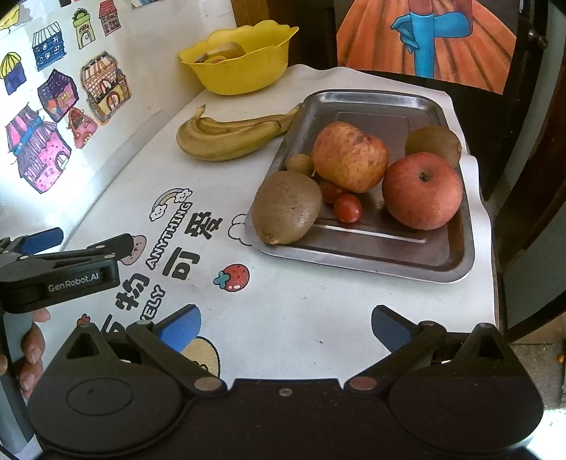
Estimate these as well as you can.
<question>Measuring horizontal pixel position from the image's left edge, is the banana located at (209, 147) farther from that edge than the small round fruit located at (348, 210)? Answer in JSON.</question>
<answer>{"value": "no"}</answer>
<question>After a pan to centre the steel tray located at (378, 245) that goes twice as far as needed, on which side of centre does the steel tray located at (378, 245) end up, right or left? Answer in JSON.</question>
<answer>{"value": "left"}</answer>
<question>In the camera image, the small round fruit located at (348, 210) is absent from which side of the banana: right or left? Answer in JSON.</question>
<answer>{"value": "left"}</answer>
